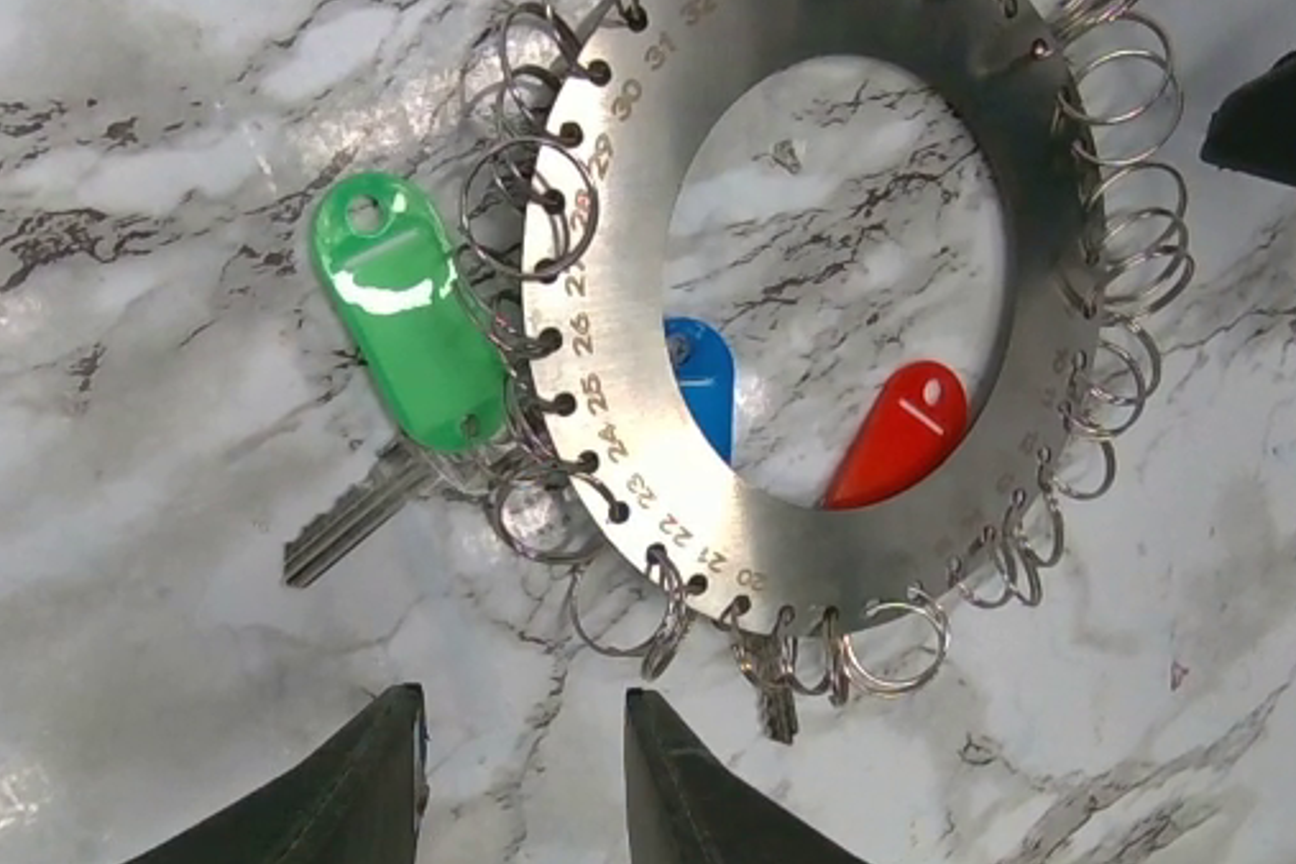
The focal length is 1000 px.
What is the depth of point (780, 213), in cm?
19.5
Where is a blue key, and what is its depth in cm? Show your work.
Location: (701, 361)
Edges: (690, 319), (730, 454)
Size in the image = sqrt((730 - 690)^2 + (454 - 319)^2) = 141 px
Physical size: about 2.7 cm
Depth = focal length * physical size / size in the image = 1000 * 2.7 / 141 = 19.1 cm
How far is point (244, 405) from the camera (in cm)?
16.8
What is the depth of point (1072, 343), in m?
0.22
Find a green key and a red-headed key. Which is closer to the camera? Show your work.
Green key: at (384, 259), depth: about 16.7 cm
Red-headed key: at (918, 420), depth: about 21.5 cm
Comparison: 16.7 < 21.5
Closer: green key
